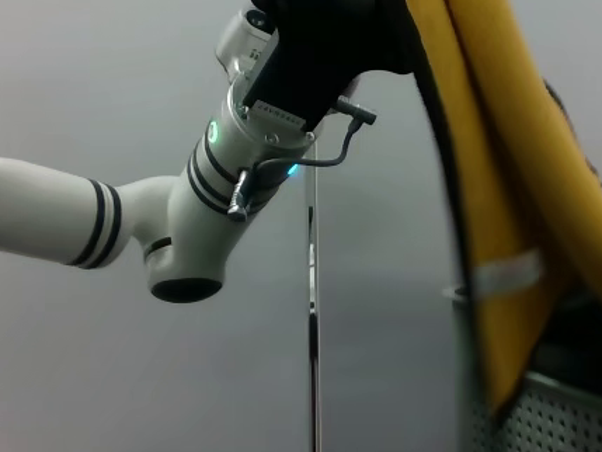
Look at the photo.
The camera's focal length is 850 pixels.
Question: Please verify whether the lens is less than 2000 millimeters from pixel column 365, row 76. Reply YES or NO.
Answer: YES

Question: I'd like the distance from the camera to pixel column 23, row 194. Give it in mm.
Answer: Roughly 500 millimeters

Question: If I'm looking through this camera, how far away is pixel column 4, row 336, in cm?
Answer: Roughly 72.6 centimeters

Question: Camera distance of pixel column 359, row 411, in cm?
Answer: Roughly 77.1 centimeters

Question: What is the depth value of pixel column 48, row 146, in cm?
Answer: Roughly 70.4 centimeters

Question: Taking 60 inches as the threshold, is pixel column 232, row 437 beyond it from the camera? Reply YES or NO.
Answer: NO

